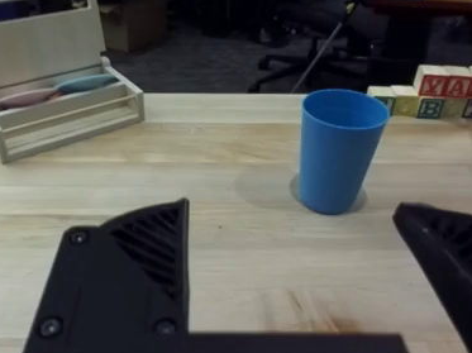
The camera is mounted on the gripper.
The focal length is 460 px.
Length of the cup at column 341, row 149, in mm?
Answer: I'd put the cup at column 341, row 149 at 120 mm.
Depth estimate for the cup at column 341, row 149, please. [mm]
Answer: Around 396 mm.
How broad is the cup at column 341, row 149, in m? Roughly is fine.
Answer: Probably around 0.06 m.
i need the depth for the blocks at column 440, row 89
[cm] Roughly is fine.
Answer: 59 cm, roughly.
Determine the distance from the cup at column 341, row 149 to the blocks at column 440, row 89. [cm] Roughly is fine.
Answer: Roughly 28 cm.
